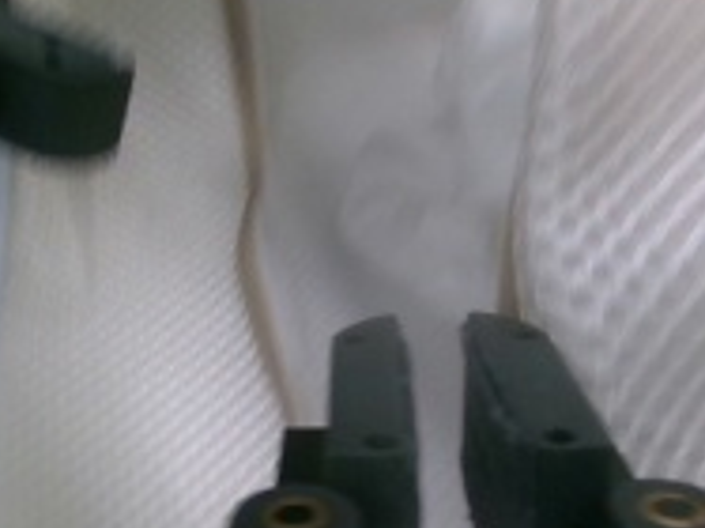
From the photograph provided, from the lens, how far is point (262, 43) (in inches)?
10.59

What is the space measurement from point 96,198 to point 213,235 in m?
0.035

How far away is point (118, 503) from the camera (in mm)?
172

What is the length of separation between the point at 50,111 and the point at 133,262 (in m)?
0.090

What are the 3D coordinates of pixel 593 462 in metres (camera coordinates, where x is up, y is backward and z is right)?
(-0.018, -0.073, 0.022)

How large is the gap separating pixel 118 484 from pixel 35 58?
92 mm

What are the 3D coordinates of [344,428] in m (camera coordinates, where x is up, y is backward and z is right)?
(-0.016, -0.078, -0.001)

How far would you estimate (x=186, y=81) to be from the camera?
25.5 centimetres

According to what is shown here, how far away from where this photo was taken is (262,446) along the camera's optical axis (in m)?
0.180

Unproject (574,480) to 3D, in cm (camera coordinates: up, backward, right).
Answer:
(-2.0, -7.2, 2.0)

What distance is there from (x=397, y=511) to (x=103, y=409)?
130 millimetres

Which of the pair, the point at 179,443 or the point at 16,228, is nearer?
the point at 179,443

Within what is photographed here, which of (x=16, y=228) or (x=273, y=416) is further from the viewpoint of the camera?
(x=16, y=228)

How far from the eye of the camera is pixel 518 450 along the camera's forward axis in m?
0.075

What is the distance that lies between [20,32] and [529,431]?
101 millimetres

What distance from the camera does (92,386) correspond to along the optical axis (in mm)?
192

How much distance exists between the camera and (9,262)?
21.8 cm

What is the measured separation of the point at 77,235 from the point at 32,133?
92 millimetres

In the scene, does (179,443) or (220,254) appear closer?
(179,443)

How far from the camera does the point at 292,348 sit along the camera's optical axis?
0.198m

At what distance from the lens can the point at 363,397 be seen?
83mm
